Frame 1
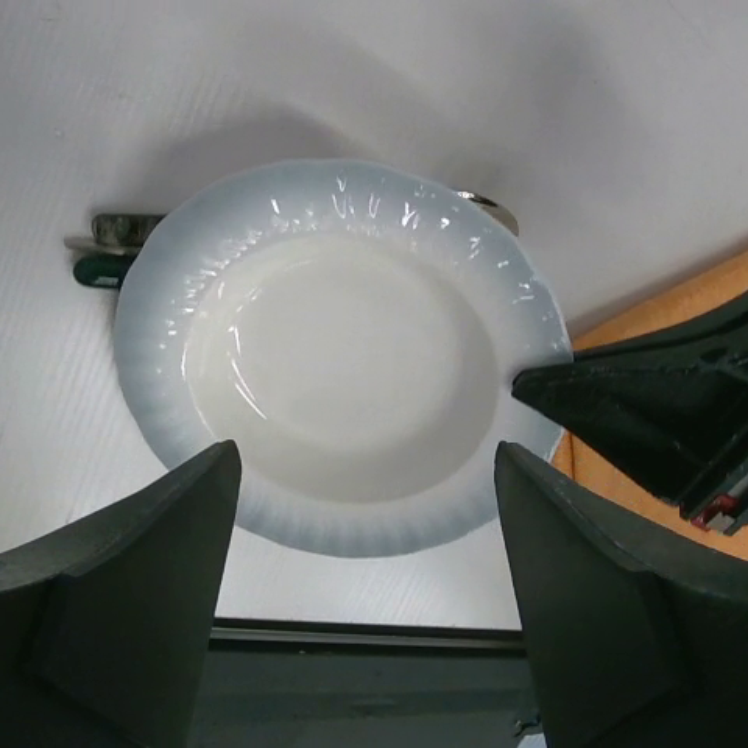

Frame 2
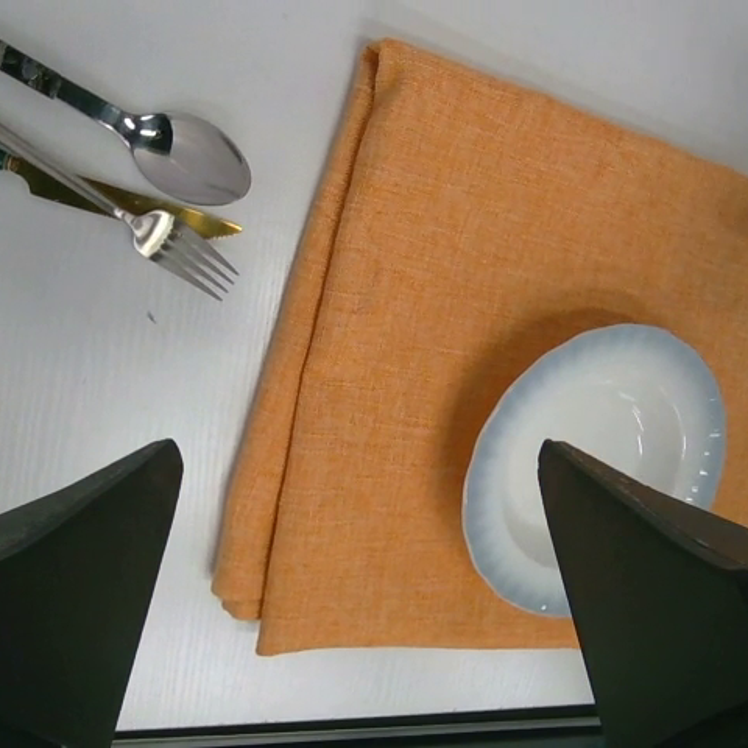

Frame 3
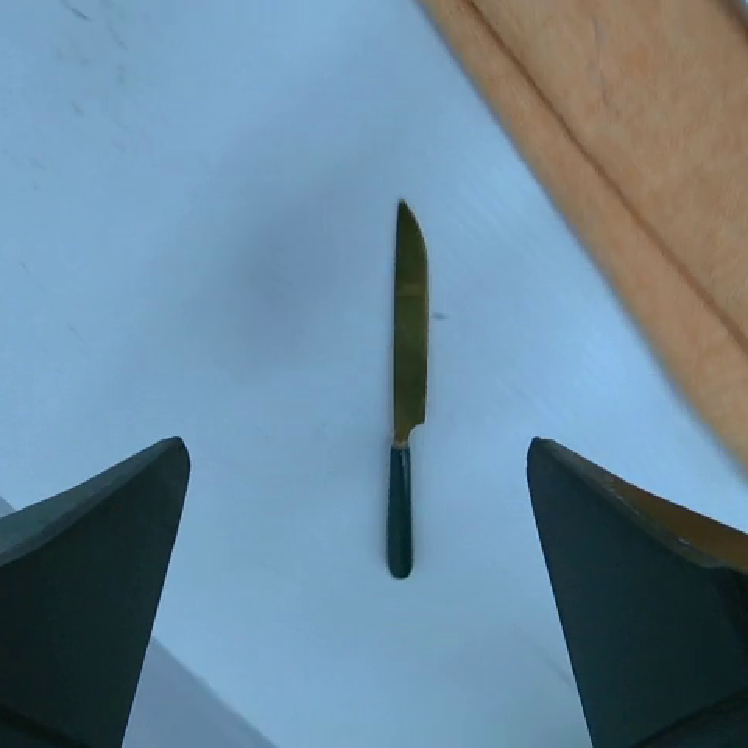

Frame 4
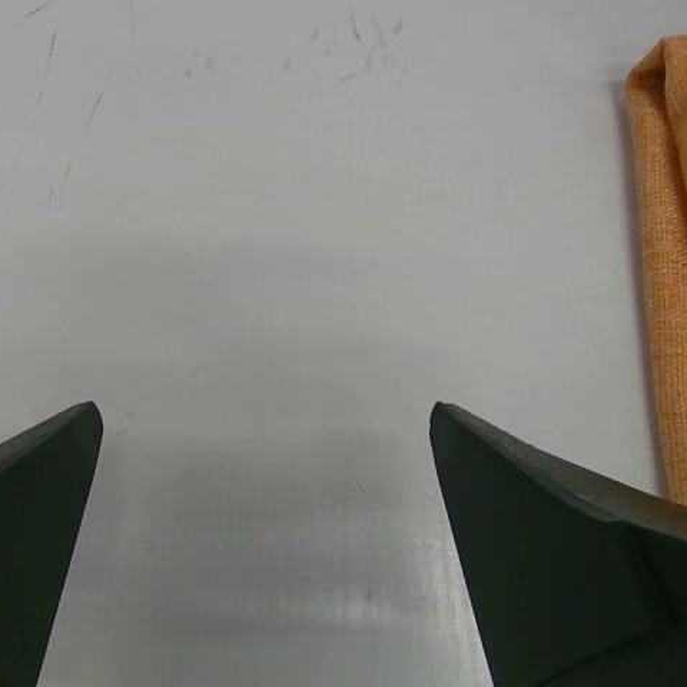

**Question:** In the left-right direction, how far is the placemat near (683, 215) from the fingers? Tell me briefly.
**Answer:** 6.1 inches to the right, approximately.

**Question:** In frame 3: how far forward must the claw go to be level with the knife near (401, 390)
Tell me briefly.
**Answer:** Approximately 4.0 inches.

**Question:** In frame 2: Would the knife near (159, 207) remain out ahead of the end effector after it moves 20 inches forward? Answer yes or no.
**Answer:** no

